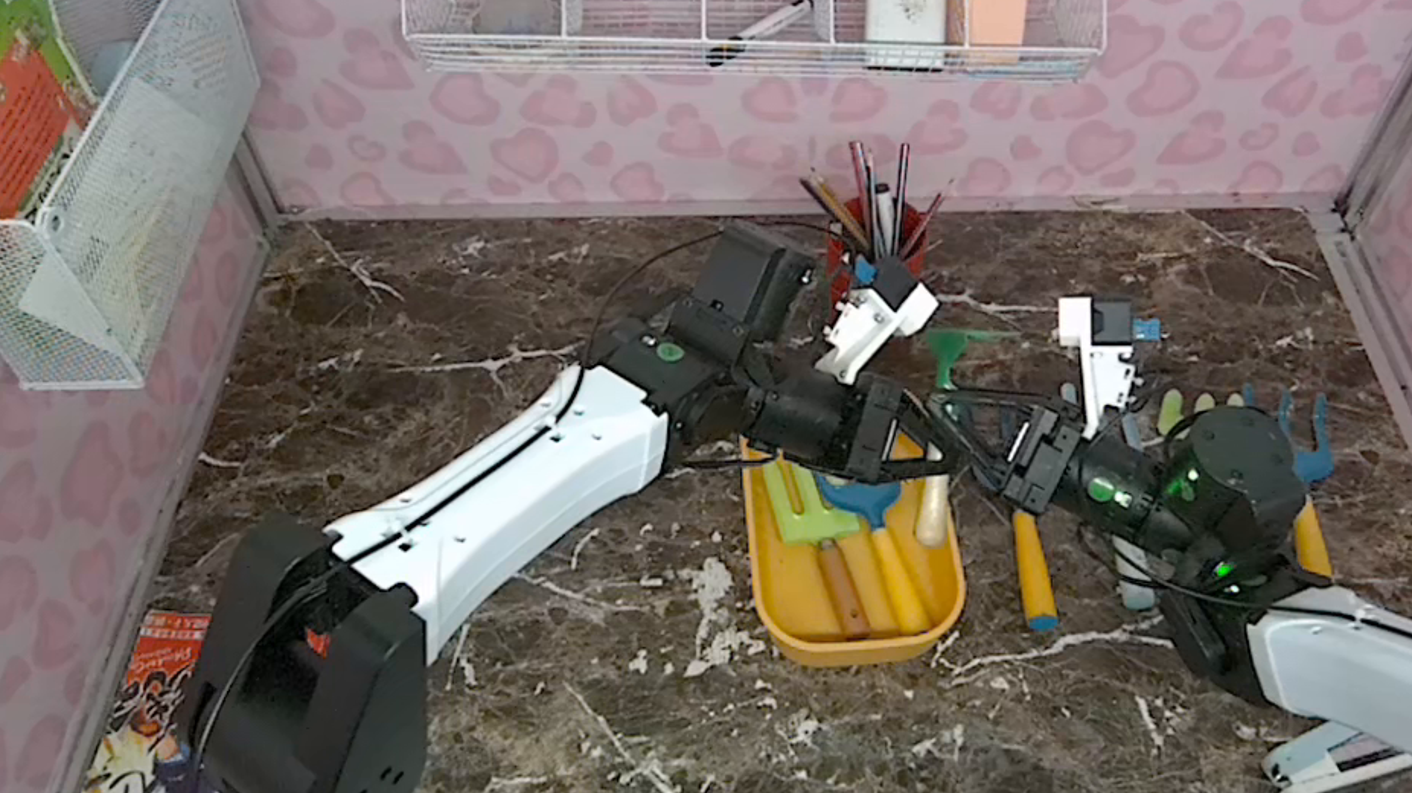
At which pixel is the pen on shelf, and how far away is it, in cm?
(798, 9), 100.7 cm
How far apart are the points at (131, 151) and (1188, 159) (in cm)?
101.3
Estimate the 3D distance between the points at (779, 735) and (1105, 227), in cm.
64.2
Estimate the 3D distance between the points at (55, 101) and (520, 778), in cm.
59.9
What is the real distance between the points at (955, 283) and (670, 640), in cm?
46.7
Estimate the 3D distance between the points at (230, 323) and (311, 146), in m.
0.205
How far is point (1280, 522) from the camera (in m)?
0.634
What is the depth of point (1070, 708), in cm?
89.2
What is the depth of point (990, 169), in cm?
124.3
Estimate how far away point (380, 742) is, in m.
0.469
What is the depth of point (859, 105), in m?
1.179
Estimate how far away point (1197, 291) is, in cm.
116.1
